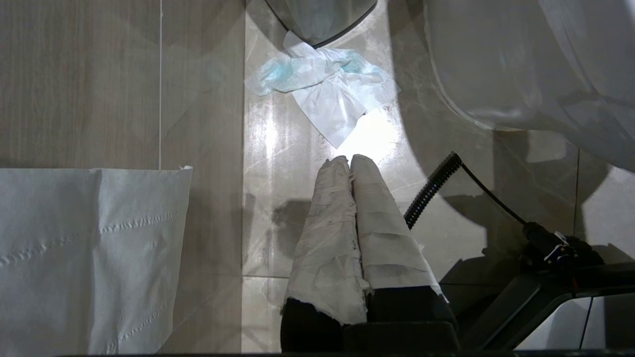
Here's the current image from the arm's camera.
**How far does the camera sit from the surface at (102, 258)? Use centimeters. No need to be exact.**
12 cm

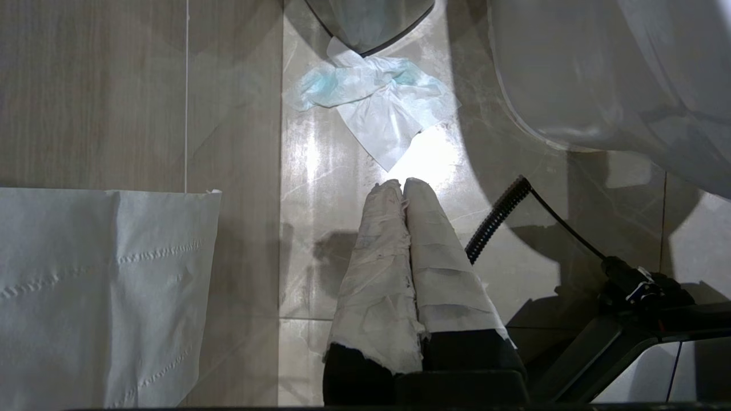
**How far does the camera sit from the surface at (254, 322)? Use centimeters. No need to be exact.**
51 cm

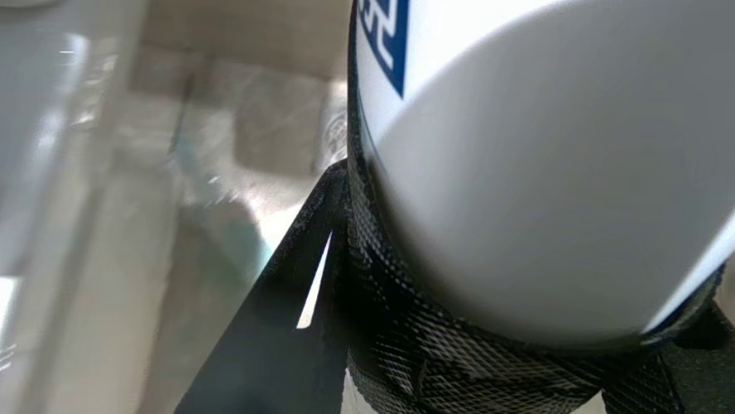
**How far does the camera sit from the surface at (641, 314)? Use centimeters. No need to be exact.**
7 cm

